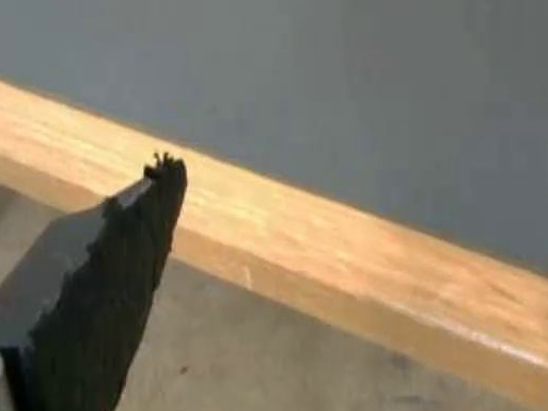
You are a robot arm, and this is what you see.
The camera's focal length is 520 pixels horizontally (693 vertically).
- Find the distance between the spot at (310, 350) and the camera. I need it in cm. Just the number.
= 85.6
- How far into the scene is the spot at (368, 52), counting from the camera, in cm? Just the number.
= 24.1
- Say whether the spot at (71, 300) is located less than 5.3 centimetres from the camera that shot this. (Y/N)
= N.
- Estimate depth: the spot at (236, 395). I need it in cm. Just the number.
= 84.7
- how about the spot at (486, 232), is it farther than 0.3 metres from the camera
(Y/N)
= N.
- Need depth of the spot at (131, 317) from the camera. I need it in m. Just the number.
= 0.107
